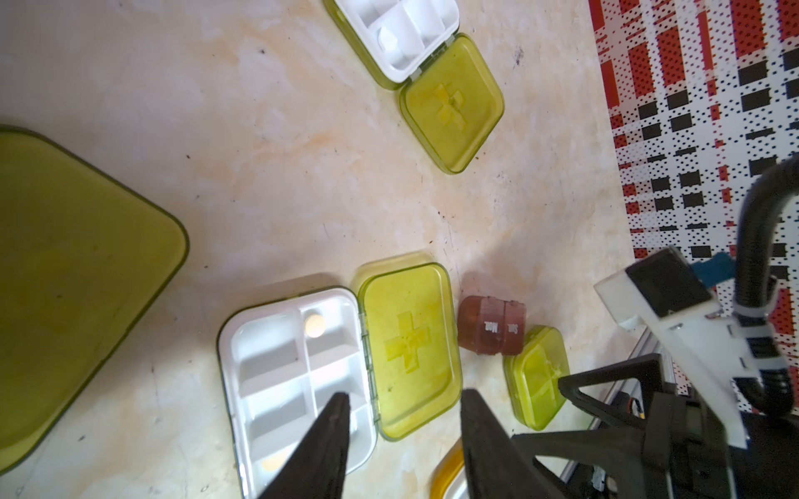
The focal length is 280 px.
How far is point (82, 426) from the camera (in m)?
0.108
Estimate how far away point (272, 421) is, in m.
0.145
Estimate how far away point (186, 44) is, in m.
0.131
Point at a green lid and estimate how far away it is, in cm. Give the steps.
Pixel: (406, 298)
Endpoints: (401, 270), (422, 425)
Span in pixels = √((422 − 401)² + (425 − 270)²) = 156 px
True span ≈ 10.1 cm
Depth = focal length × true span ÷ span in pixels = 280 × 10.1 ÷ 156 = 18.1 cm
